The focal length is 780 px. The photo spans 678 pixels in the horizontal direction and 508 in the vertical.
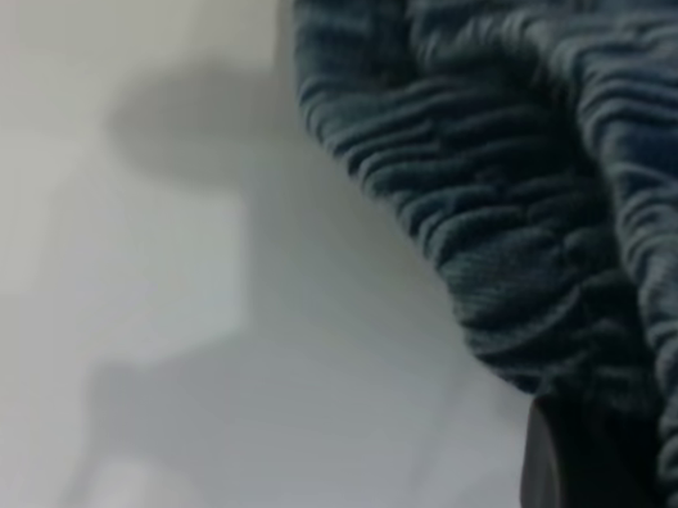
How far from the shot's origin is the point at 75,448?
212mm

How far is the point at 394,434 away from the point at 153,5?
5.21 inches

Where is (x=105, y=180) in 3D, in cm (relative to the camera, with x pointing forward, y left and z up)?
(20.6, 6.1, 1.9)

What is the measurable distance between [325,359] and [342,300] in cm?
1.7

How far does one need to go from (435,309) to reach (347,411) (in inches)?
1.50

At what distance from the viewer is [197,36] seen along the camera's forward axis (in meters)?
0.205

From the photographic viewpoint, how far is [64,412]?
8.29 inches

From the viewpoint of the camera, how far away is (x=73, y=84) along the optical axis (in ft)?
0.664

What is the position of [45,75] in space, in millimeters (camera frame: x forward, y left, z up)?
(201, 74, 45)

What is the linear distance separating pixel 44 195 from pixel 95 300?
30 mm

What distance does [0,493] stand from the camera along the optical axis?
0.211m

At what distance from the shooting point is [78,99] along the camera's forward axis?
0.203 metres

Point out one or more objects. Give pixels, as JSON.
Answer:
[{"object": "waistband", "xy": [491, 218]}]

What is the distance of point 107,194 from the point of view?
0.206m

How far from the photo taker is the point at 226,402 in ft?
0.708
